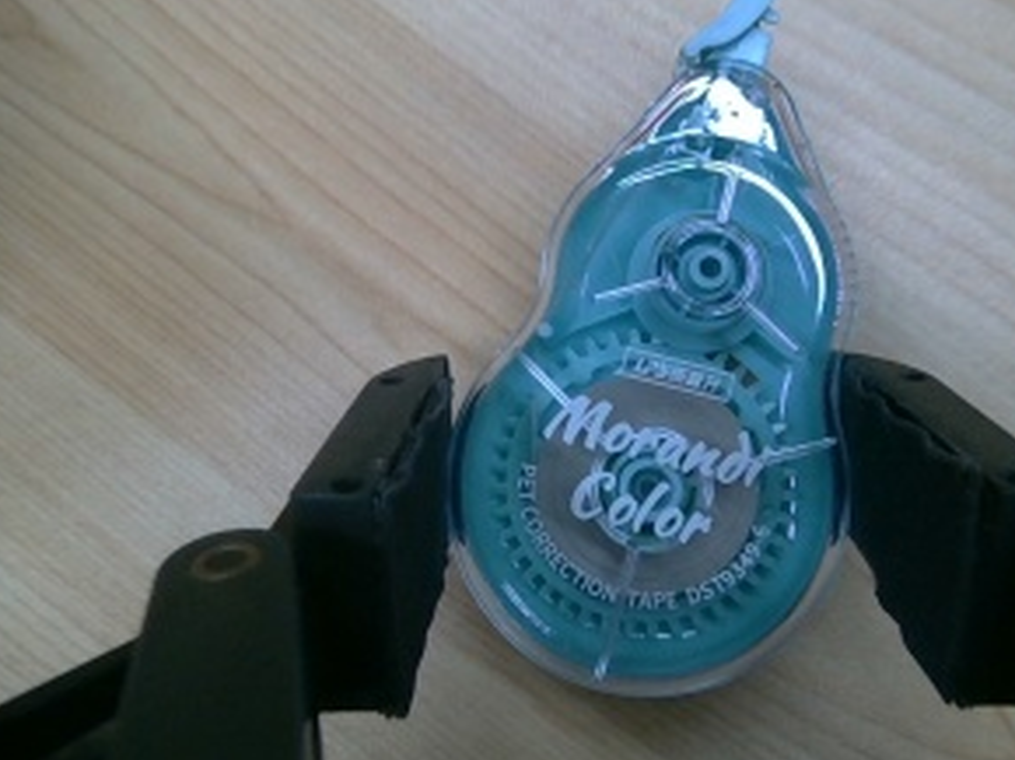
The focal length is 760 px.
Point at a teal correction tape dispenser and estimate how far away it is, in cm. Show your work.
Pixel: (652, 502)
Opposite edges: (516, 337), (841, 337)
Size in pixels = 841 - 516 = 325 px
Real size ≈ 3.7 cm
Distance from the camera = focal length * real size / size in pixels = 760 * 3.7 / 325 = 8.7 cm
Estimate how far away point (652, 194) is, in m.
0.088
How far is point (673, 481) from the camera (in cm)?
8.3
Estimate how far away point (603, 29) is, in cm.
12.4
